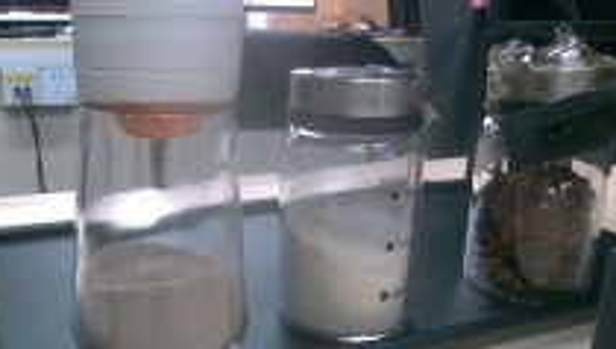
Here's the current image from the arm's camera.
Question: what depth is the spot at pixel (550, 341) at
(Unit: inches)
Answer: 13.3 inches

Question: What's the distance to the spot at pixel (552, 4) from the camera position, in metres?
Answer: 1.920 metres

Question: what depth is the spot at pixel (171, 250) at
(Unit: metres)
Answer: 0.227 metres

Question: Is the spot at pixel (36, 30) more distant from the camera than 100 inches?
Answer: No

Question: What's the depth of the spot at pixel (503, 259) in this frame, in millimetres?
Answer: 375 millimetres

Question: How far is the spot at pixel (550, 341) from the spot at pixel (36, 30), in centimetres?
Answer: 192.0 centimetres

